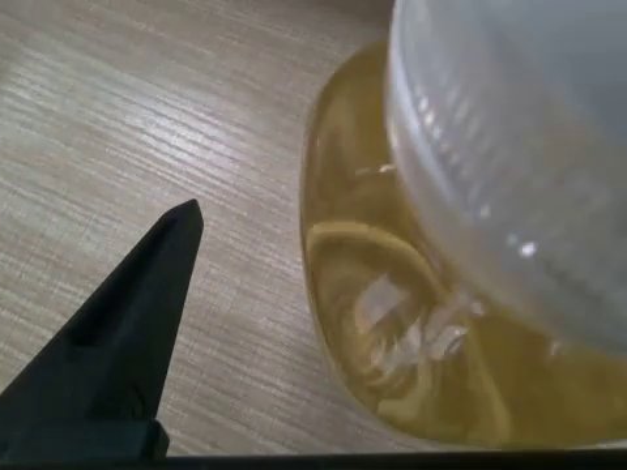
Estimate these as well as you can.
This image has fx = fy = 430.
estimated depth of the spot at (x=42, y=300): 0.201 metres.
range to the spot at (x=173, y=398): 0.188 metres.
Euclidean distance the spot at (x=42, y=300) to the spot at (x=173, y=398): 0.076 metres.
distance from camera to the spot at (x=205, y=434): 0.185 metres.
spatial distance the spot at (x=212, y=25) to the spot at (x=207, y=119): 0.054 metres.
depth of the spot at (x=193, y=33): 0.226 metres.
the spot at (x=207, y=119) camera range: 0.215 metres.
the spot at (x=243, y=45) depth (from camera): 0.223 metres.
